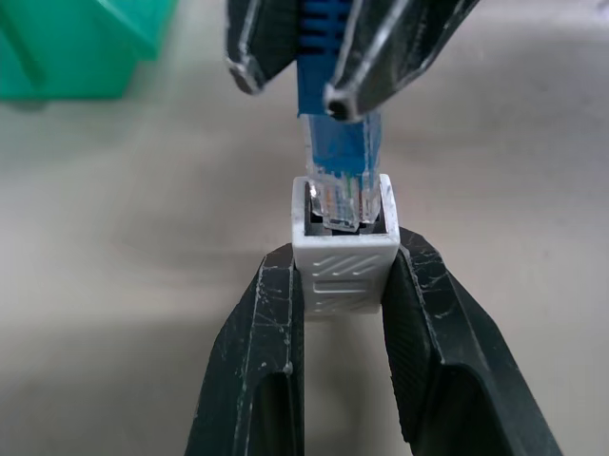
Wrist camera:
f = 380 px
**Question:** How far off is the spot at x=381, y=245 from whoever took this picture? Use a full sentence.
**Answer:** The spot at x=381, y=245 sits 0.075 meters from the camera.

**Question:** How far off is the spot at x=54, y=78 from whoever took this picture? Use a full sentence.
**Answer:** The spot at x=54, y=78 sits 0.156 meters from the camera.

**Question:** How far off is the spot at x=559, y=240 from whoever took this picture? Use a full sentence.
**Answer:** The spot at x=559, y=240 sits 0.117 meters from the camera.

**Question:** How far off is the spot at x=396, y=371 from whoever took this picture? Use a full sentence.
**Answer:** The spot at x=396, y=371 sits 0.074 meters from the camera.

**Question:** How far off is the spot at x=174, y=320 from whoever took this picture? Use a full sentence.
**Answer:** The spot at x=174, y=320 sits 0.102 meters from the camera.

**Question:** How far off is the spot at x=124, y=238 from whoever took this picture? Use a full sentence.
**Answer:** The spot at x=124, y=238 sits 0.120 meters from the camera.

